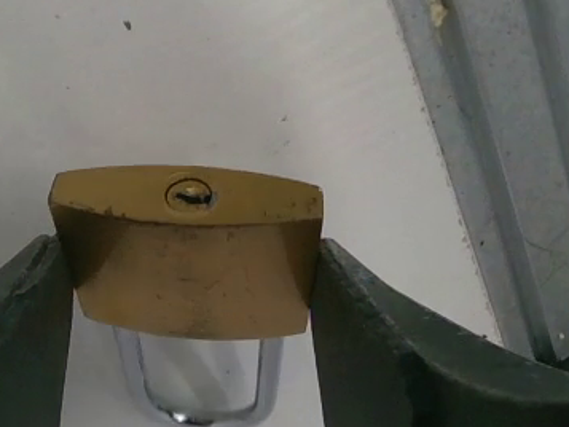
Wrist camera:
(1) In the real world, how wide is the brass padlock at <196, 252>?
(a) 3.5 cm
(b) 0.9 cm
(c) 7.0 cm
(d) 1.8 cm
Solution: a
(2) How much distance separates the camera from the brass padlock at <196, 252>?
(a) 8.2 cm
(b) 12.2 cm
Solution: b
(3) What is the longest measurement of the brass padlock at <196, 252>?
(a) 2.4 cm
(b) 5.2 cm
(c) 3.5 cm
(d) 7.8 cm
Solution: b
